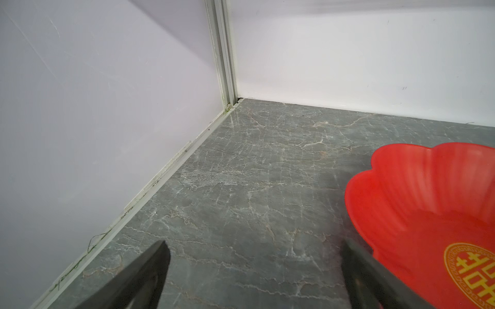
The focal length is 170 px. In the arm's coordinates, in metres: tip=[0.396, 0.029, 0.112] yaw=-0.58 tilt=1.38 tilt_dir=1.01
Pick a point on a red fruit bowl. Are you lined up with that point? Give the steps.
Red fruit bowl: pixel (420, 203)
Spot straight below the gripper: (255, 307)
Offset right in the picture ≈ 0.198 m
Offset up in the picture ≈ 0.082 m
Picture right, in the arm's axes = (cos(yaw), sin(yaw)) = (cos(-0.58), sin(-0.58)) = (0.836, -0.548)
Picture up, in the arm's axes = (-sin(yaw), cos(yaw)) = (0.548, 0.836)
Move = offset right * picture right + offset up * picture up = 0.198 * (0.836, -0.548) + 0.082 * (0.548, 0.836) = (0.210, -0.040) m
New position = tip + move = (0.396, 0.029) + (0.210, -0.040) = (0.606, -0.011) m
Length of the move = sqrt(0.210^2 + (-0.040)^2) = 0.214 m
Lined up (within 0.02 m)? 0.214 >= 0.02, so no
